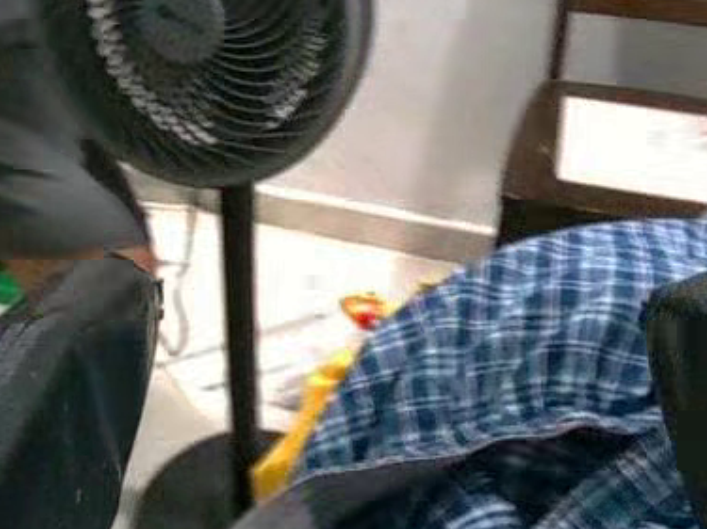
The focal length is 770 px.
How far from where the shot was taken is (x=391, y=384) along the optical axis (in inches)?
14.81

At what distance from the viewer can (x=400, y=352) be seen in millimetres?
386

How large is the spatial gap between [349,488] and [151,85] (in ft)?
1.30

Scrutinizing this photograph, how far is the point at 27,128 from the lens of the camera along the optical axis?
0.62 m

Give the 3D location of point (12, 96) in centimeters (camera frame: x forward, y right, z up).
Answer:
(63.4, -28.1, 13.8)

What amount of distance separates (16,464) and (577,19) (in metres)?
1.29

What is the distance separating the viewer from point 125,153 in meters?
0.62

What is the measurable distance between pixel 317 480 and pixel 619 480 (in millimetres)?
124

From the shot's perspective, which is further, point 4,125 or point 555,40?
point 555,40

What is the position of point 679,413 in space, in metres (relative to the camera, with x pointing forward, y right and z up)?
(0.096, 0.040, -0.019)

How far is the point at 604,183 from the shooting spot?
953mm

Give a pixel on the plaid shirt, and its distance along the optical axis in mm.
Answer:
(591, 405), 337 mm

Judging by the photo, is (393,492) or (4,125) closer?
(393,492)

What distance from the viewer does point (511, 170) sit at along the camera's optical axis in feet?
3.16

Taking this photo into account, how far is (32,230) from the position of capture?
0.60 metres

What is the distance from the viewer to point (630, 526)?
31.5 centimetres

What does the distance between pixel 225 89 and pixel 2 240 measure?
0.710 feet

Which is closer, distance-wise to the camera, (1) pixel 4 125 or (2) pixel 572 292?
(2) pixel 572 292
